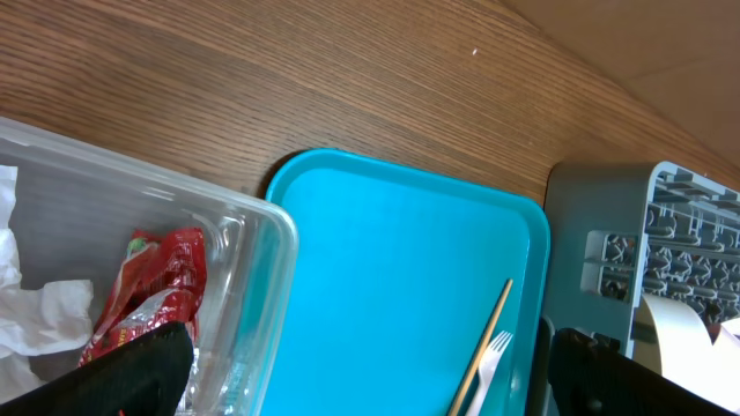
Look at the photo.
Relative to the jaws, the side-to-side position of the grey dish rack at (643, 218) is 24.2 centimetres right.
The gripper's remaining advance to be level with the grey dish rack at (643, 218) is 22.3 centimetres.
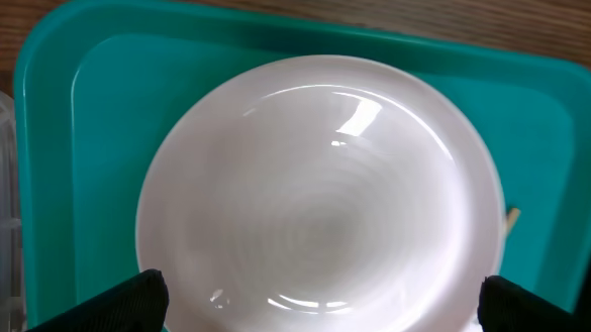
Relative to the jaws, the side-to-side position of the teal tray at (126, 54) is 9.7 centimetres left.
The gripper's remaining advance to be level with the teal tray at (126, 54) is 10.0 centimetres.
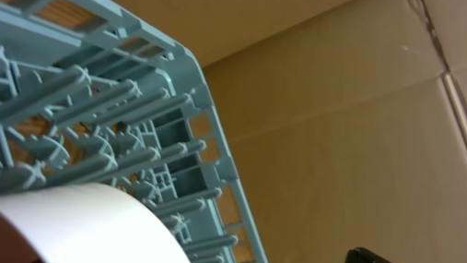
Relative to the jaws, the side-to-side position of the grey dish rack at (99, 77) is 11.3 centimetres left.
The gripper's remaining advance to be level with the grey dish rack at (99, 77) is 22.9 centimetres.
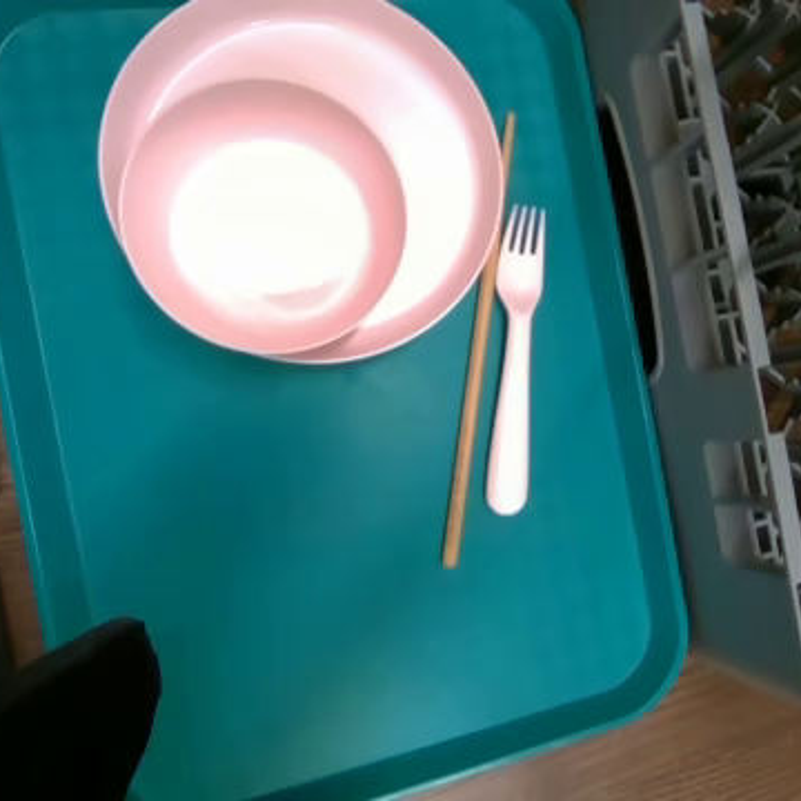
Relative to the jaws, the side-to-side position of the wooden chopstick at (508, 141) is 0.3 centimetres right.
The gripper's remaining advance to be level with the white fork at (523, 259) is 30.4 centimetres.
